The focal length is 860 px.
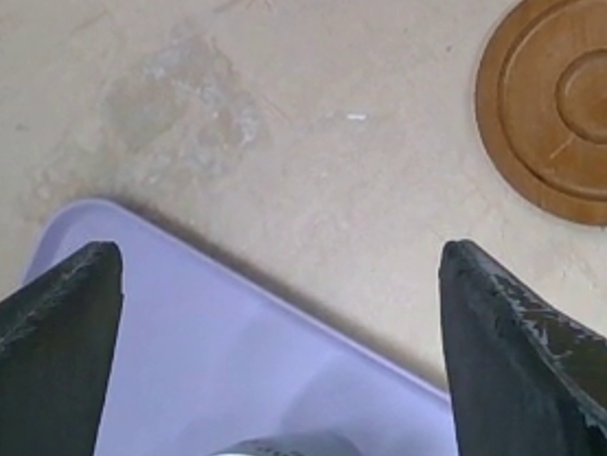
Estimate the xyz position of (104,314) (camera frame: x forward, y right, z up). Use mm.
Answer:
(137, -31, -13)

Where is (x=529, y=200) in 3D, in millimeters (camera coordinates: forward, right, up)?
(363, 96, 12)

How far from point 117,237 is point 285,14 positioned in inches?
5.65

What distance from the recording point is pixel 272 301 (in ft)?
1.35

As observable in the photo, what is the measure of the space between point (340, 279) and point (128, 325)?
11.5cm

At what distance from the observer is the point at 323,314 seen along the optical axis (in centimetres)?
40.6

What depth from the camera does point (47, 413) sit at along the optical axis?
0.11 metres

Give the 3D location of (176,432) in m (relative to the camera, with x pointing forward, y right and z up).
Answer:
(0.429, -0.061, -0.098)

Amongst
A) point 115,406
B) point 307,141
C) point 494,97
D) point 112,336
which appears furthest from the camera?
point 115,406

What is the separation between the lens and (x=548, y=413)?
0.275 ft

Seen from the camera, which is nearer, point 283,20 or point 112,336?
point 112,336

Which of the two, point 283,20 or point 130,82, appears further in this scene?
point 130,82

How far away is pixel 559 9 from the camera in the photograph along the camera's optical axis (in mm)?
359

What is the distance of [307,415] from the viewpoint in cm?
40.4

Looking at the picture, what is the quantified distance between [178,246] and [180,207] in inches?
0.79

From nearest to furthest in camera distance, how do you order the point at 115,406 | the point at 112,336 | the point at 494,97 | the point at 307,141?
the point at 112,336, the point at 494,97, the point at 307,141, the point at 115,406

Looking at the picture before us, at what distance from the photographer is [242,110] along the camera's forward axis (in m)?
0.42

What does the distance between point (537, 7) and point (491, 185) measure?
0.265 ft

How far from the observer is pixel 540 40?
14.28 inches

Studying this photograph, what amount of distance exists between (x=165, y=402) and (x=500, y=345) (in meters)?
0.35

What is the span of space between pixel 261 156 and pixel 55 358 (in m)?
0.31

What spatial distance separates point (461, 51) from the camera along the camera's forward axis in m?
0.38
